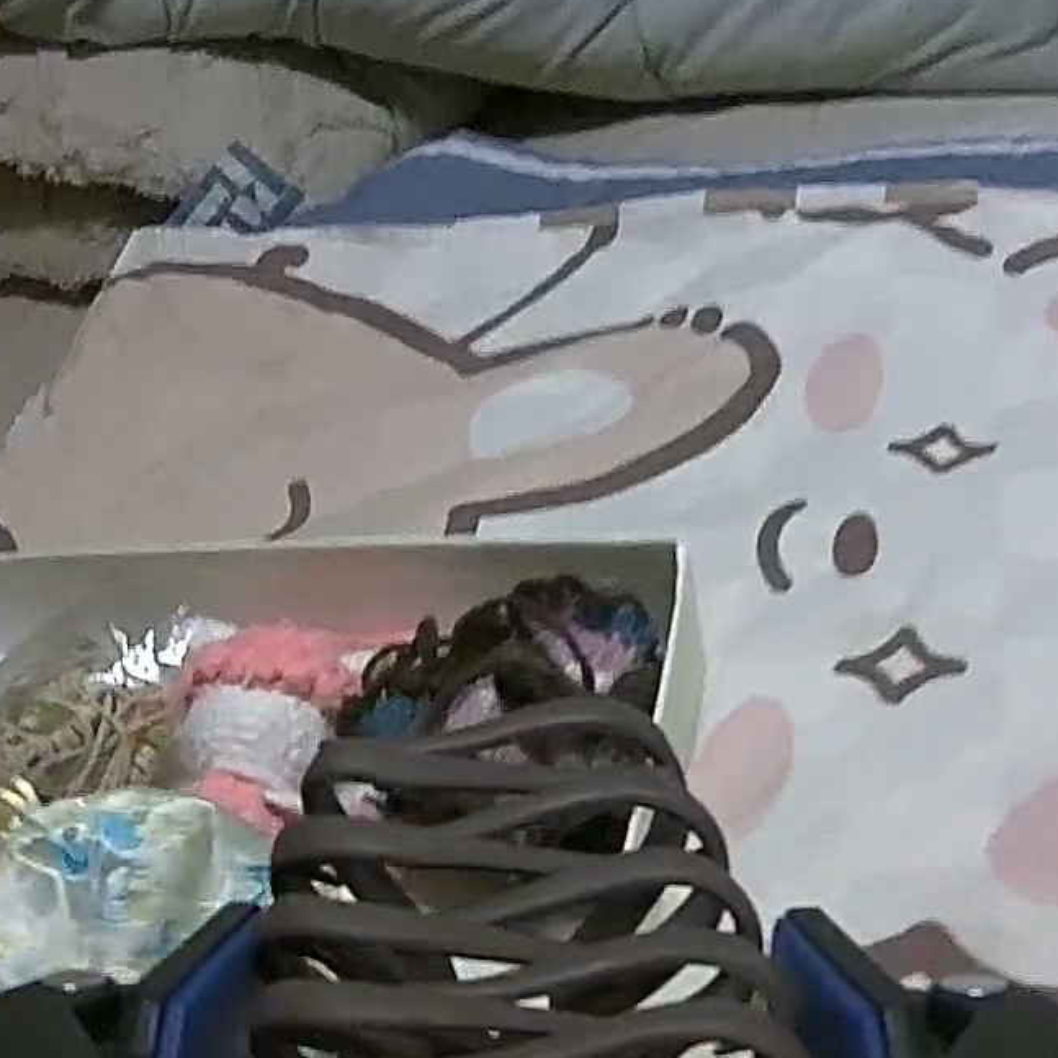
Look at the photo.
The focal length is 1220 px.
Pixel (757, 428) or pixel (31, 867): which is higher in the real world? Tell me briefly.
Of pixel (757, 428) and pixel (31, 867), pixel (31, 867) is higher.
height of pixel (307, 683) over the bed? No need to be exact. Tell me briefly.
Measured up from the bed, pixel (307, 683) is at 4 cm.
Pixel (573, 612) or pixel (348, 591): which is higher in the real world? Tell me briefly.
Of pixel (573, 612) and pixel (348, 591), pixel (573, 612) is higher.
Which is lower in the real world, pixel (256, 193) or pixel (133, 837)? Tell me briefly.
Of pixel (256, 193) and pixel (133, 837), pixel (256, 193) is lower.
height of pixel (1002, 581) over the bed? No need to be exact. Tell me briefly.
Pixel (1002, 581) is 0 cm above the bed.
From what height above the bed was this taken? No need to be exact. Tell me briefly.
The lens's height over the bed is 26 cm.
